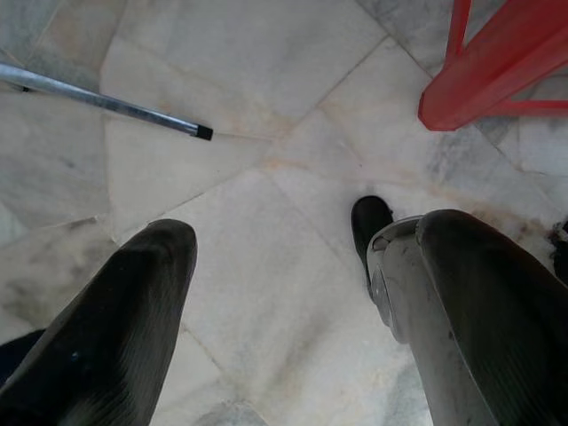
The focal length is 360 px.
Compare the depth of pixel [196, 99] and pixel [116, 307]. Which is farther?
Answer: Pixel [196, 99]
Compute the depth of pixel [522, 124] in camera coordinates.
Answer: 23.3 inches
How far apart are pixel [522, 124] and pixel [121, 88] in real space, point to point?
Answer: 28.0 inches
